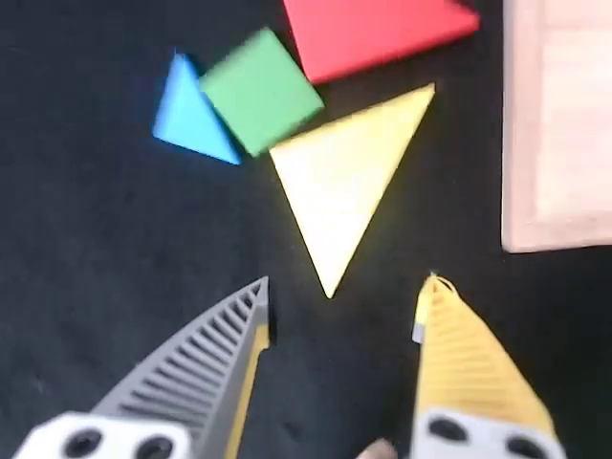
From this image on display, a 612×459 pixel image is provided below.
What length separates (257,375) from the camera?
20.4 centimetres

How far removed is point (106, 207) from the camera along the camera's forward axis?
0.183m

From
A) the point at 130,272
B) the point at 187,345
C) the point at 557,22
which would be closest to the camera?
the point at 187,345

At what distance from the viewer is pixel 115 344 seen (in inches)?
7.91

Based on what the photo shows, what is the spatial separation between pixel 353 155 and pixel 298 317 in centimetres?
7.7

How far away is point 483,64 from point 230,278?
0.436 ft

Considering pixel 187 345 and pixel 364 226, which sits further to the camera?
pixel 364 226

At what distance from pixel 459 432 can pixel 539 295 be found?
0.455 ft

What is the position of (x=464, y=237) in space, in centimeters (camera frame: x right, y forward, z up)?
(7.1, 18.3, -0.6)

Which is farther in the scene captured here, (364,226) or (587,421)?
(587,421)

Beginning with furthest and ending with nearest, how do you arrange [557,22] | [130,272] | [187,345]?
[130,272] → [557,22] → [187,345]

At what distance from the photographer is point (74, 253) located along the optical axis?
189mm

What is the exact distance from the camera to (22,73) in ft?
0.564

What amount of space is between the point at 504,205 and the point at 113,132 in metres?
0.161

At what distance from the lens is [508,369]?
9.1 centimetres

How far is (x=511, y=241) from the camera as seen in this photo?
178 millimetres

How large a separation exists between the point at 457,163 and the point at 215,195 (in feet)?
0.325

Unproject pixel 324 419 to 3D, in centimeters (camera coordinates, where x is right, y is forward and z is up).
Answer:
(1.4, 21.0, -9.4)

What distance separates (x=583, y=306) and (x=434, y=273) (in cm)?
6.7

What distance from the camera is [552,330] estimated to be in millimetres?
193

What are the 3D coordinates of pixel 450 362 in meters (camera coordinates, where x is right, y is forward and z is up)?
(0.034, 0.096, -0.030)

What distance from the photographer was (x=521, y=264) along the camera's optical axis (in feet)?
0.608
